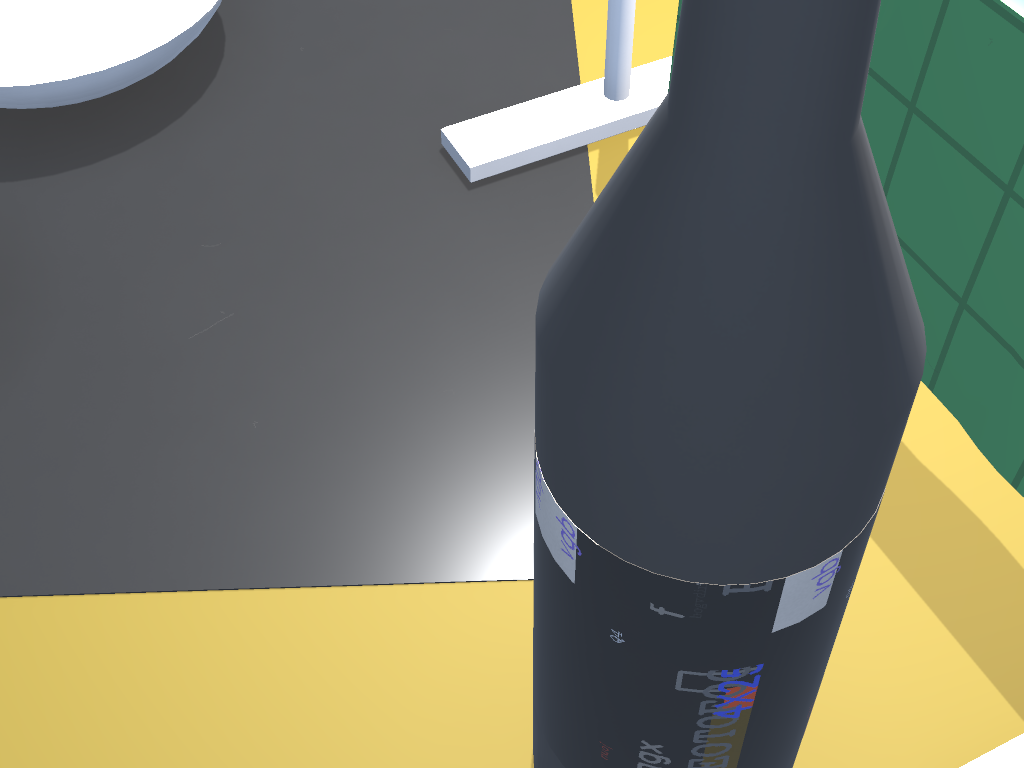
At what distance from the camera does the surface at [74, 390] appear? (in inches) Answer in JSON.
Answer: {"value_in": 19.7}
Need the farther of the surface at [552, 635] and the surface at [1004, 189] from the camera. Answer in JSON.
Answer: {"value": "surface at [1004, 189]"}
Of the surface at [523, 324] and the surface at [809, 225], is the latter farther from the camera? Answer in JSON.
Answer: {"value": false}
Based on this photo, what's the distance between the surface at [523, 324] and the surface at [552, 635]? (in inches) Answer in JSON.
Answer: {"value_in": 8.6}
Which would the camera see as farther away: the surface at [929, 498] or the surface at [591, 96]? Answer in JSON.
Answer: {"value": "surface at [591, 96]"}
